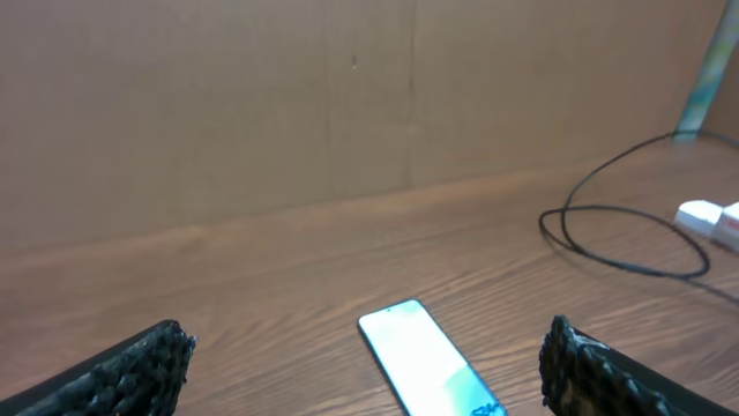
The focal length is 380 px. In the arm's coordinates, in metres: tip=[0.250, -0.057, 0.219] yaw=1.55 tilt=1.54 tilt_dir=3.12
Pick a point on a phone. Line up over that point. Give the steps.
Phone: at (440, 387)
Where the gripper would land: below the image
Error right in the image: about 0.059 m
Error up in the image: about 0.148 m
Image right, in the arm's axes = (cos(yaw), sin(yaw)) = (cos(1.55), sin(1.55)) = (0.021, 1.000)
Image up, in the arm's axes = (-sin(yaw), cos(yaw)) = (-1.000, 0.021)
Move = error right * image right + error up * image up = 0.059 * (0.021, 1.000) + 0.148 * (-1.000, 0.021) = (-0.147, 0.062) m
Target = tip + move = (0.250, -0.057) + (-0.147, 0.062) = (0.103, 0.005) m
Distance to move = sqrt((-0.147)^2 + 0.062^2) = 0.160 m
Lined up to begin with (within 0.02 m)? 0.160 >= 0.02, so no
